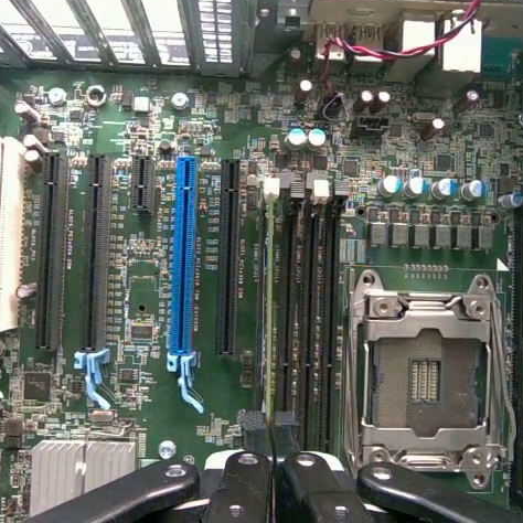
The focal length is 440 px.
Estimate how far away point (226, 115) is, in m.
0.209
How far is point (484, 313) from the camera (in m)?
0.205
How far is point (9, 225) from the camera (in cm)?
19.5
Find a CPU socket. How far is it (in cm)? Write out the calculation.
Location: (424, 374)
Endpoints: (345, 379), (500, 379)
Apparent size = 500 - 345 = 155 px
Physical size ~ 7.6 cm
Distance = focal length * physical size / apparent size = 440 * 7.6 / 155 = 21.6 cm
